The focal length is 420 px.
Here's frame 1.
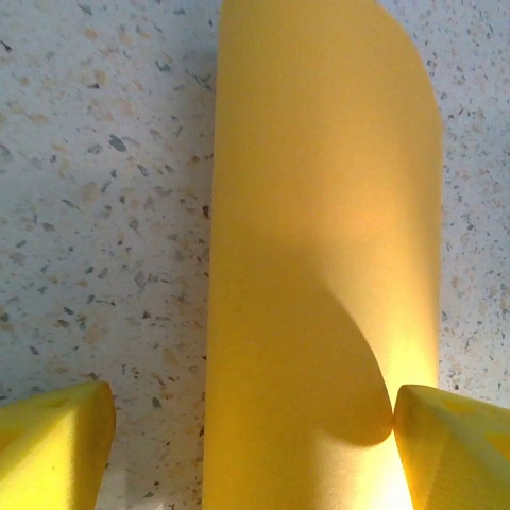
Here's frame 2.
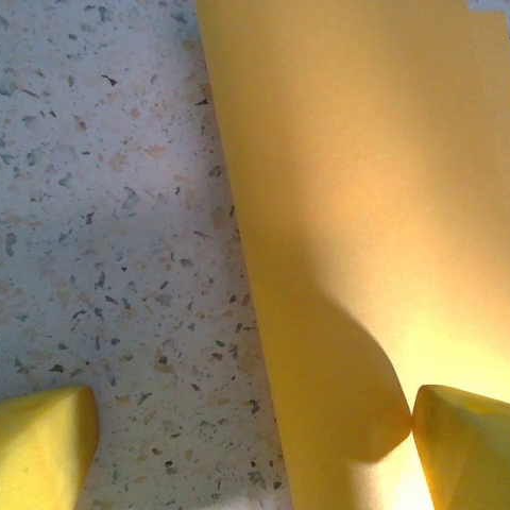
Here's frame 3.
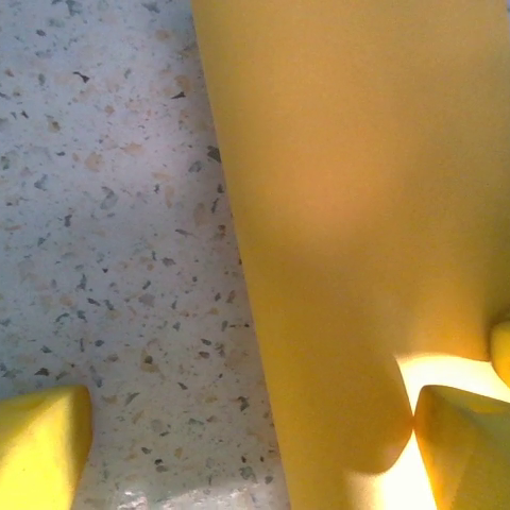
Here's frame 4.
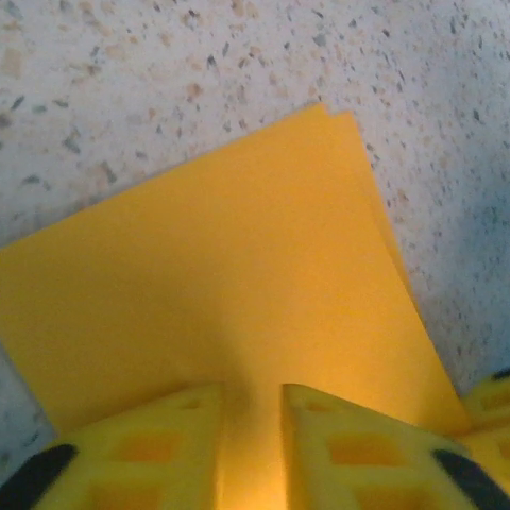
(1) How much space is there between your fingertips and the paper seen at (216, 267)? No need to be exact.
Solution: 32mm
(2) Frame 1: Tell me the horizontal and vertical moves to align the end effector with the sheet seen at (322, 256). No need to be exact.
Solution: 15mm right, 30mm up
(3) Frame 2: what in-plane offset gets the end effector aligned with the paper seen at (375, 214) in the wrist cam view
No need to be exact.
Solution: 29mm right, 36mm up
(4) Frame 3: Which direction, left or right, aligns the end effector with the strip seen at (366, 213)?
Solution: Right
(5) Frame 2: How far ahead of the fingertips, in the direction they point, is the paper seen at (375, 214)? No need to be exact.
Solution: 27mm
